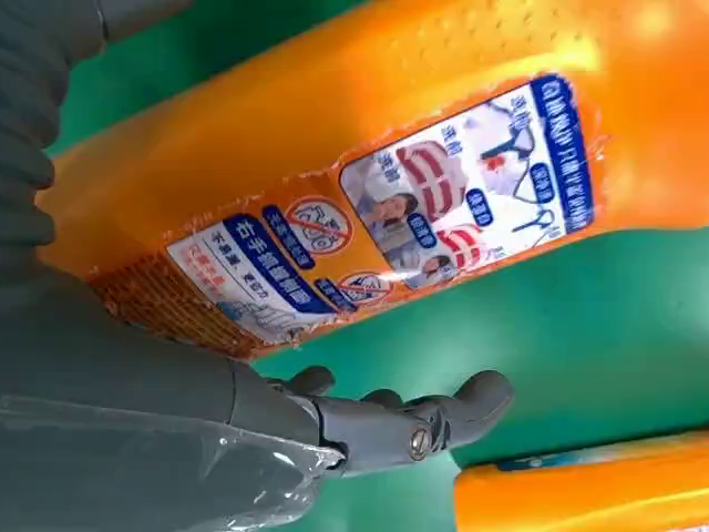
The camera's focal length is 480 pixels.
true distance the orange bottle at (356, 166) to point (431, 55): 1 in
point (464, 34) z-depth: 4 in
viewer distance to the orange bottle at (356, 166): 4 in
